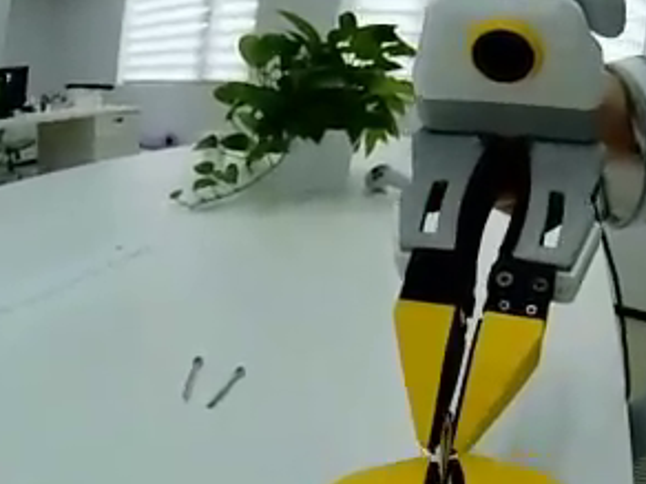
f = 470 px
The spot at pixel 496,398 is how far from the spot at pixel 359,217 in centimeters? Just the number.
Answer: 65.5
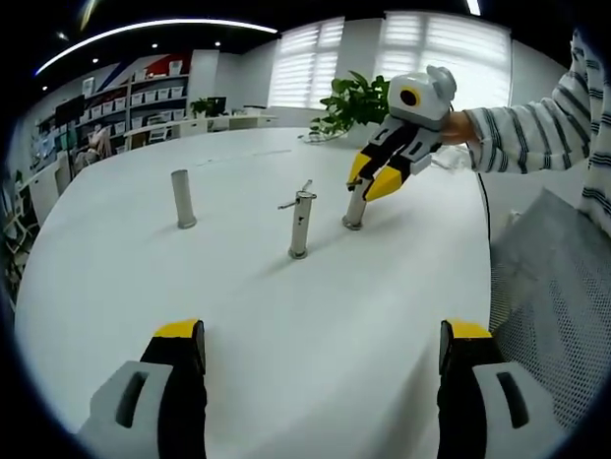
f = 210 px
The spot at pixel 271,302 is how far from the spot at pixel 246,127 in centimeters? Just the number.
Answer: 351.2
